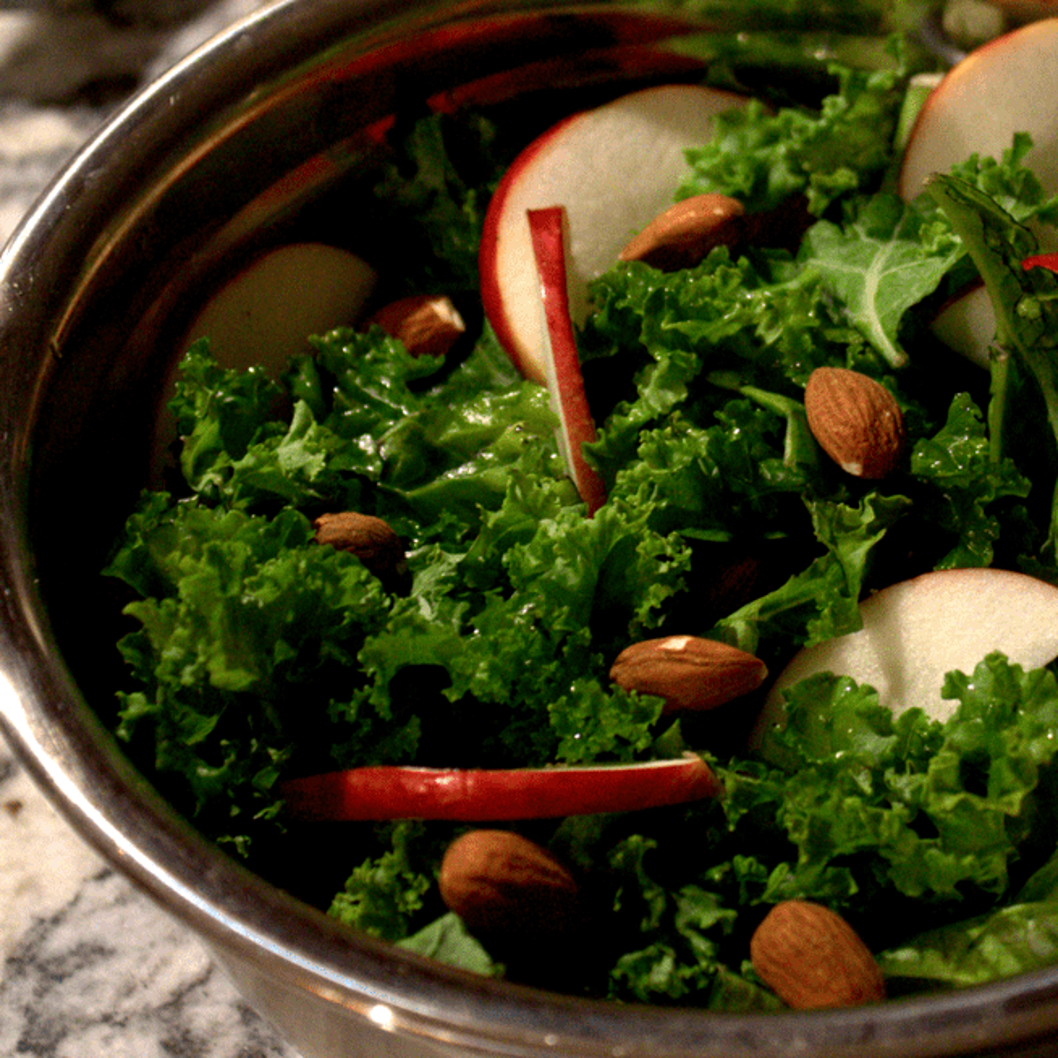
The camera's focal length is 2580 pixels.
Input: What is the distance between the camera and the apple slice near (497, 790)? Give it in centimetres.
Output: 35.0 centimetres
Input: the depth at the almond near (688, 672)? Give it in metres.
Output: 0.357 metres
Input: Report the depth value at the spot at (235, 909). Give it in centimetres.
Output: 32.2 centimetres
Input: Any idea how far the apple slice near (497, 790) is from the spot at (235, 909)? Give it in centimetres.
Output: 4.3 centimetres
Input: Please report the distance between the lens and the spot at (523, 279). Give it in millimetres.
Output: 409 millimetres
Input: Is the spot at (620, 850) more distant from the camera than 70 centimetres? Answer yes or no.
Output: no
